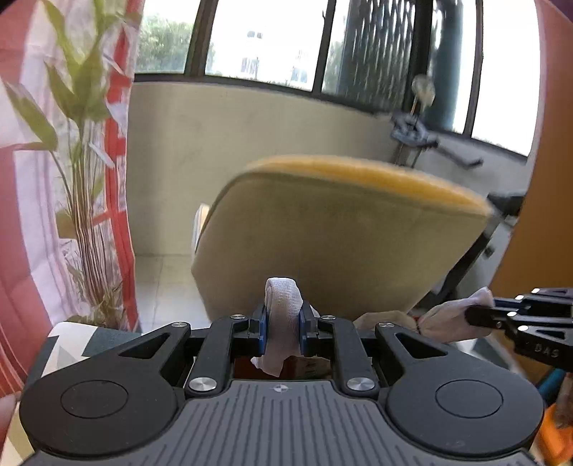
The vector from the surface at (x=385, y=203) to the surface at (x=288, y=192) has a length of 10.2 centimeters.
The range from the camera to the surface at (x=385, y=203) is 26.2 centimeters.
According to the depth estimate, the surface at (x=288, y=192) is 25.1 centimeters from the camera.
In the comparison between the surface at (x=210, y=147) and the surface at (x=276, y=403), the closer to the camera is the surface at (x=276, y=403).
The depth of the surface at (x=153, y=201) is 138.2 centimeters.
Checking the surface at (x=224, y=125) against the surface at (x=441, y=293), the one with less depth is the surface at (x=441, y=293).
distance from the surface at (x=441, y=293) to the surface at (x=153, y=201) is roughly 155.4 centimeters
